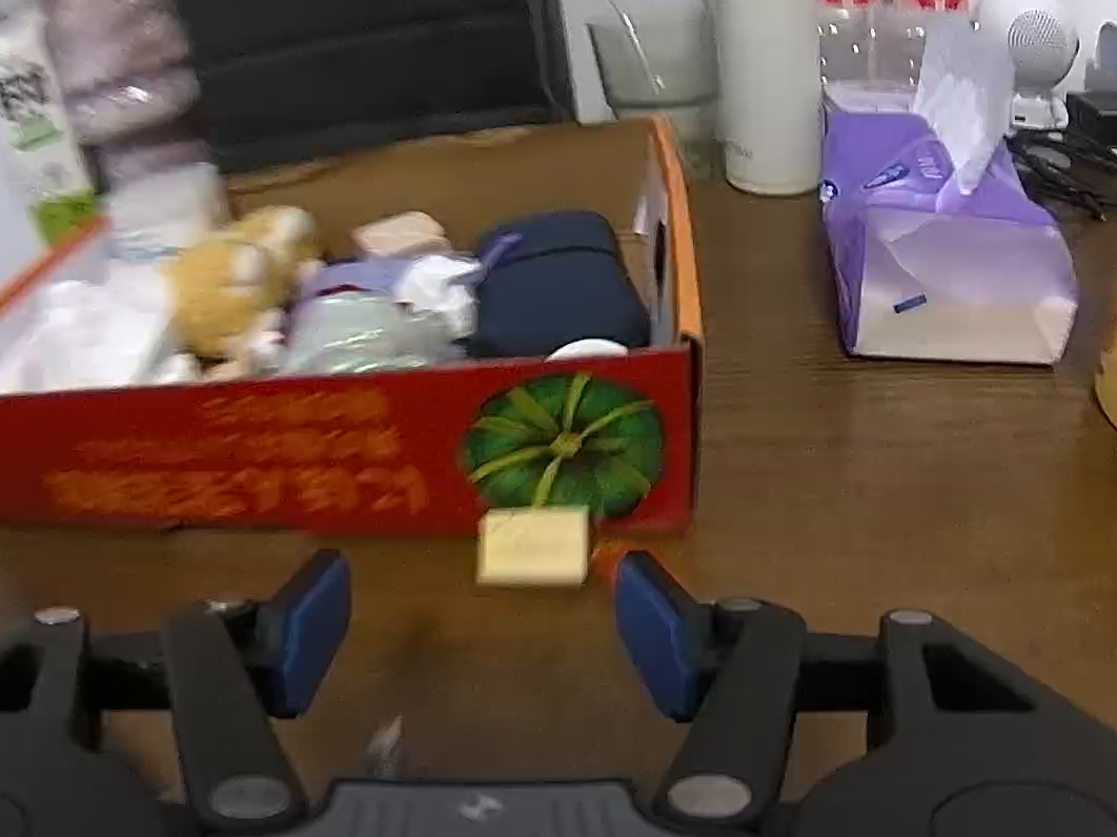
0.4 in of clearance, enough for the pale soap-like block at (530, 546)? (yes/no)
no

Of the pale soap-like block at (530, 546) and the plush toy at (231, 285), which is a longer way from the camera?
plush toy

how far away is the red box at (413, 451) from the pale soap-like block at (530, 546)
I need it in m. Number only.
0.045

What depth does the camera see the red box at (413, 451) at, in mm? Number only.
232

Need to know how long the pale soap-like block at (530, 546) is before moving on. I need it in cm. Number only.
3.3

